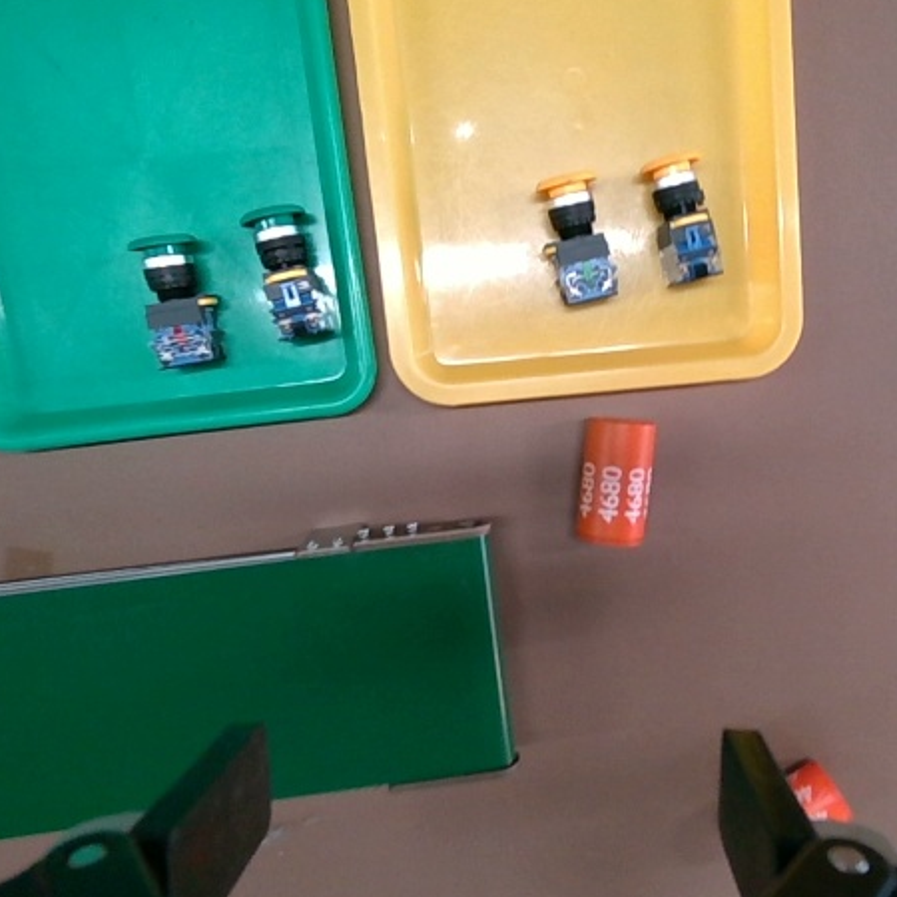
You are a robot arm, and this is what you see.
**Question:** What direction, left or right, puts the gripper in line with the yellow tray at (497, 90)?
[A] left
[B] right
**Answer:** A

**Question:** To get the yellow tray straight ahead of the gripper, up or down in its camera view?
[A] up
[B] down
**Answer:** A

**Question:** What's the z-distance of the yellow tray from the camera?
[A] 1.016 m
[B] 0.487 m
[C] 0.704 m
**Answer:** B

